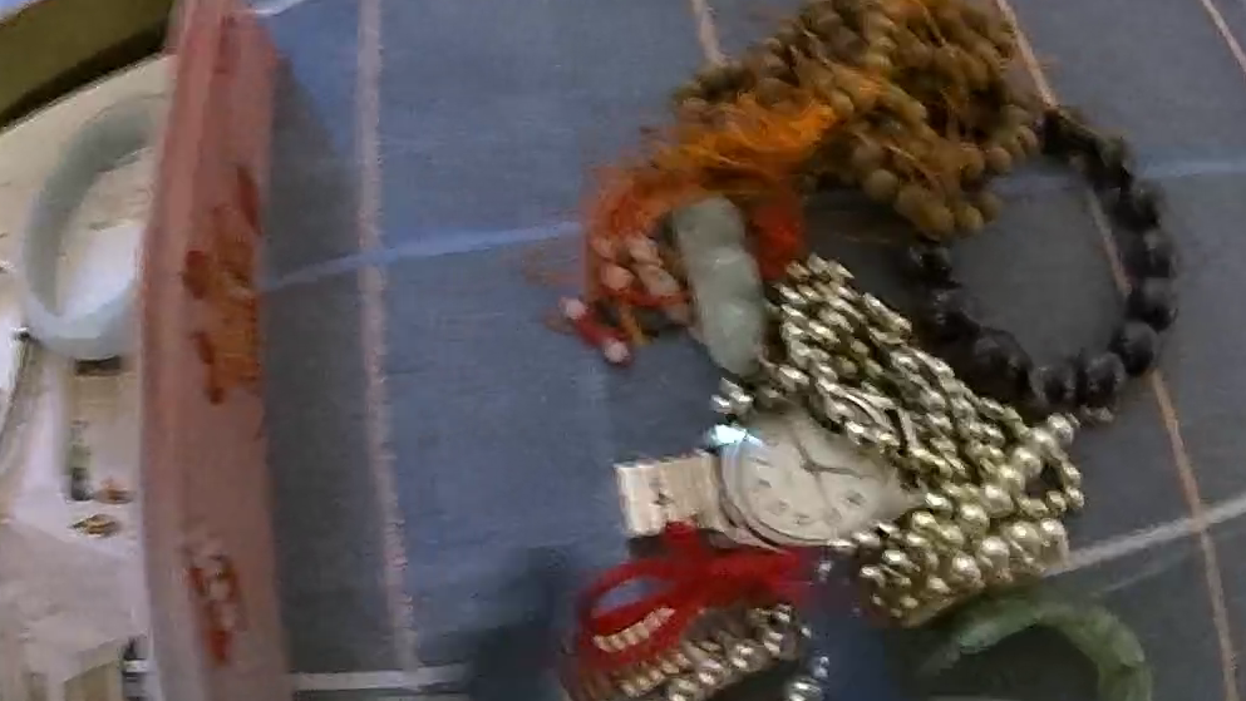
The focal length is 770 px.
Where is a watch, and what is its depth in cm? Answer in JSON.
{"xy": [793, 480], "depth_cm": 14.5}
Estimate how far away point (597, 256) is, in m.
0.163
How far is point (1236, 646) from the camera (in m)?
0.143
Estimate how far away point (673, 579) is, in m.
0.130
